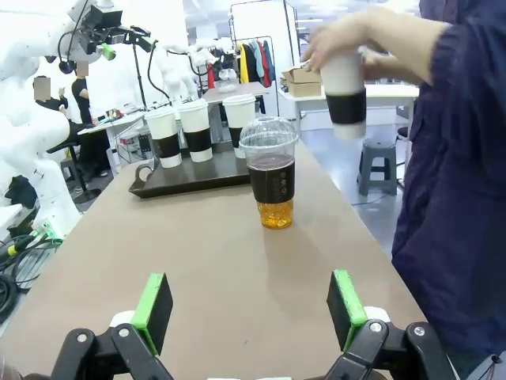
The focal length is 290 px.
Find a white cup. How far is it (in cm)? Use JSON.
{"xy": [239, 107], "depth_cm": 70.5}
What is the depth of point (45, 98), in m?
2.379
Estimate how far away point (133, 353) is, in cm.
8.2
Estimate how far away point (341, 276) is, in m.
0.123
